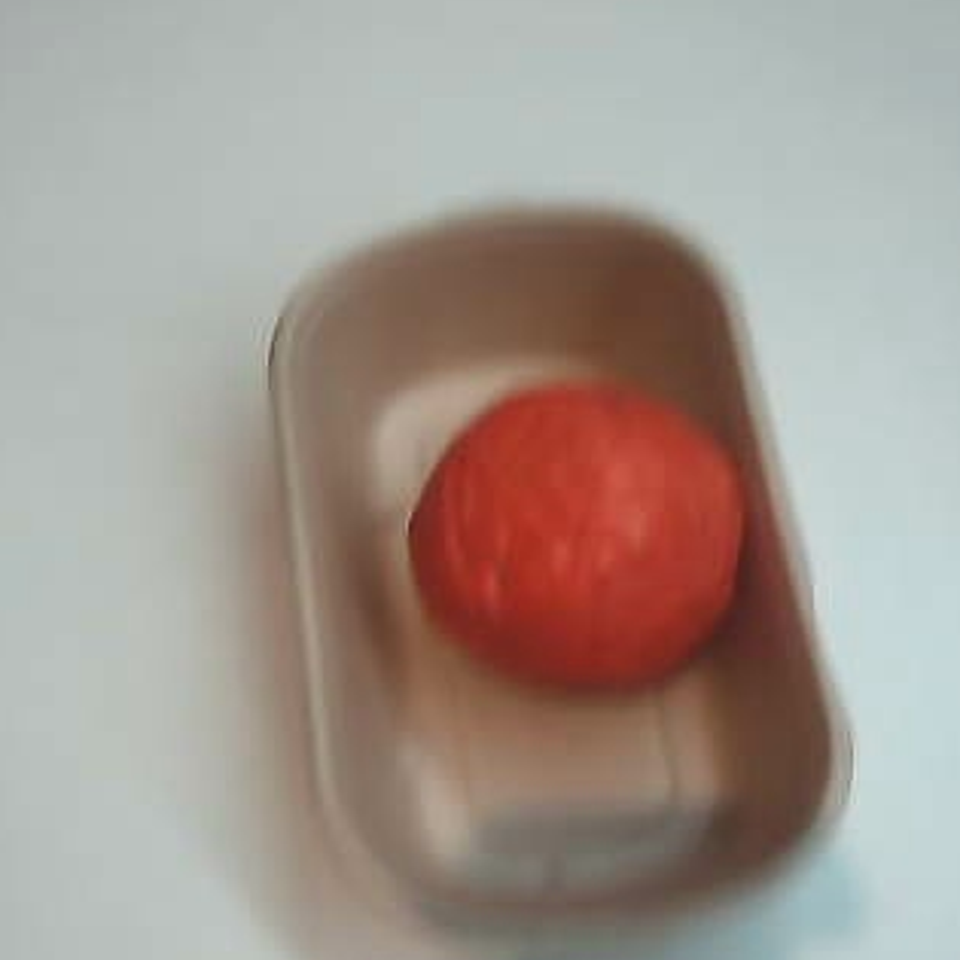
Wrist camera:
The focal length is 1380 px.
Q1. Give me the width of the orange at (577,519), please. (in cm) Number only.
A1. 7.1

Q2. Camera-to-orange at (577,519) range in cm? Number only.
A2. 28.4

